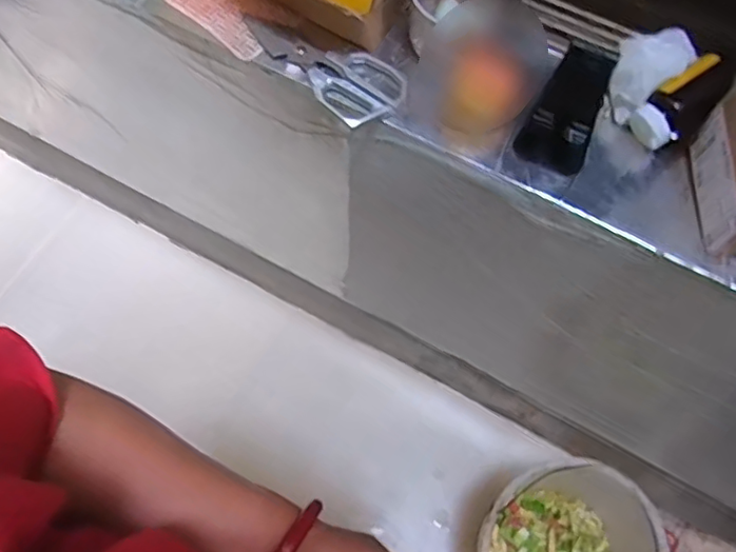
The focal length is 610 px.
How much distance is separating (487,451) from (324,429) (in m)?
0.35

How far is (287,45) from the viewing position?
0.67 meters

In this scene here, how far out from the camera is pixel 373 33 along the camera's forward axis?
66.1 centimetres

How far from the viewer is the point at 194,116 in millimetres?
1165

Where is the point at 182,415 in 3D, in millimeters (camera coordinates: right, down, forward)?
(-392, 296, 1286)

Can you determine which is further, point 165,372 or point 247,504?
point 165,372

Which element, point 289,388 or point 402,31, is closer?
point 402,31

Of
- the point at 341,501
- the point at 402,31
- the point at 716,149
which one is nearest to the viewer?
the point at 716,149

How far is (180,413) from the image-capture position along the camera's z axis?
4.227ft

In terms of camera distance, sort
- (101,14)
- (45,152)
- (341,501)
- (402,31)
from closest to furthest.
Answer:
(402,31) → (101,14) → (341,501) → (45,152)

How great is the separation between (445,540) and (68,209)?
46.02 inches

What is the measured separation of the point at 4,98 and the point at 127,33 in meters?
0.38

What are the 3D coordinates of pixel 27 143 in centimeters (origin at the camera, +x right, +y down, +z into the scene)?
(-80.7, -31.4, 143.9)

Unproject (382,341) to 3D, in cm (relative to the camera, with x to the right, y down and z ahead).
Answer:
(3.1, 14.4, 132.9)

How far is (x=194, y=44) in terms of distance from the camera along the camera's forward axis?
72.6 cm

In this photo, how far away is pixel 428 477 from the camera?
1.28 meters

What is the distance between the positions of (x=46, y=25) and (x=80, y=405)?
37.10 inches

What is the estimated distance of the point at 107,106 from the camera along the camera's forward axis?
1.20m

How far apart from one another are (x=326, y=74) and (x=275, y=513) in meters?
0.46

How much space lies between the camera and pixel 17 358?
12.62 inches

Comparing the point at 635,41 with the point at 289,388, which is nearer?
the point at 635,41

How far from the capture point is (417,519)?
1.25 m

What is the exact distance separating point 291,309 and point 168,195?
1.192ft
